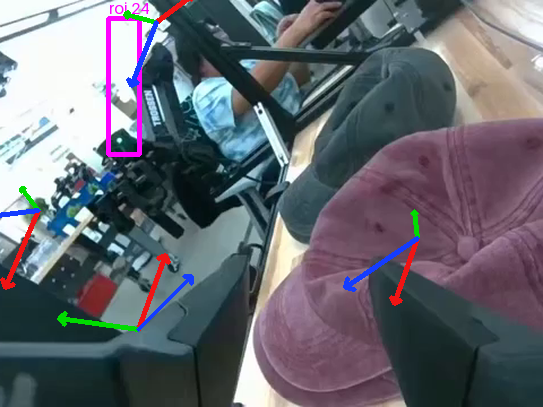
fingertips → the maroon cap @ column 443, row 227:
18 cm
